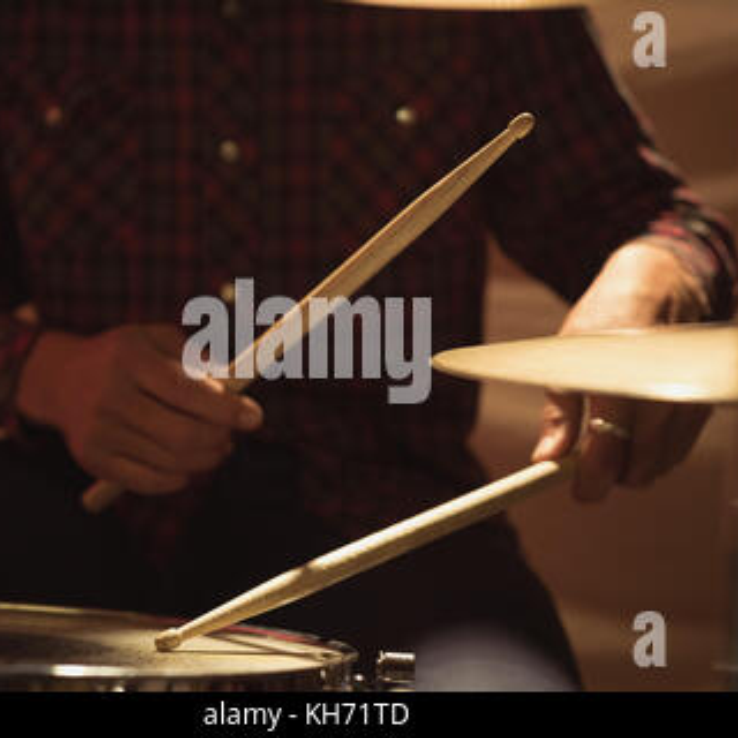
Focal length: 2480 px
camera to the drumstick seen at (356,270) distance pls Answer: Around 5.1 feet.
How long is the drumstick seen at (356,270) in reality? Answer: 1.2 feet, roughly.
